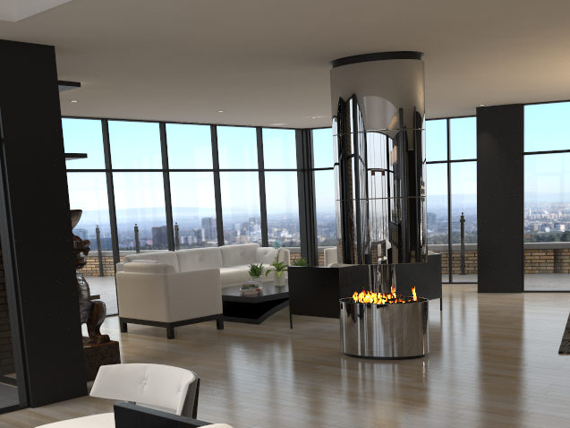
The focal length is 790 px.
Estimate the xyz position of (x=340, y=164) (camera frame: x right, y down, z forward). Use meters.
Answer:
(0.51, -0.45, 7.43)

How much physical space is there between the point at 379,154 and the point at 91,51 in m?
2.55

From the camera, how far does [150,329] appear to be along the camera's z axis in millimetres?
9850

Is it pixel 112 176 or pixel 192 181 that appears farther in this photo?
pixel 192 181

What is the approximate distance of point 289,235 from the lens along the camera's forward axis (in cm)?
1396

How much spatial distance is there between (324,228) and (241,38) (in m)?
8.10

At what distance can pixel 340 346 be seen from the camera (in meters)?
8.05

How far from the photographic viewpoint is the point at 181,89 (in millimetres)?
8951

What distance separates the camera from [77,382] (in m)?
6.34

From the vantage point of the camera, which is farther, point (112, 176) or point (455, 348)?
point (112, 176)

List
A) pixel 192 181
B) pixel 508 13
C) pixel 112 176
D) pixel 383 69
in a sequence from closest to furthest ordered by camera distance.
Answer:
pixel 508 13 → pixel 383 69 → pixel 112 176 → pixel 192 181

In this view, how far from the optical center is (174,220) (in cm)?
1219

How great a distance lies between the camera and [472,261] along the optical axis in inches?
519

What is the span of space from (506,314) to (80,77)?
5563 millimetres

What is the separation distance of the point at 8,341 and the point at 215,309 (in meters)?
3.64

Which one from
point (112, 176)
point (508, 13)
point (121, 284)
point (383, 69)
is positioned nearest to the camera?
point (508, 13)

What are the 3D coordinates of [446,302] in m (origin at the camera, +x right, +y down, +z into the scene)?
(2.27, 1.23, 11.02)

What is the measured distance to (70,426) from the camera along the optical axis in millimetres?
3812

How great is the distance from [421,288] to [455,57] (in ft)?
10.8

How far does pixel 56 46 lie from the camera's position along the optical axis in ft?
20.9

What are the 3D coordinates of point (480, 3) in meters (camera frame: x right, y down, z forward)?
(1.30, -1.38, 5.49)

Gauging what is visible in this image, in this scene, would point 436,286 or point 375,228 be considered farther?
point 436,286

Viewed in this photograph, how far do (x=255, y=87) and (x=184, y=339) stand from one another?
2.90 metres
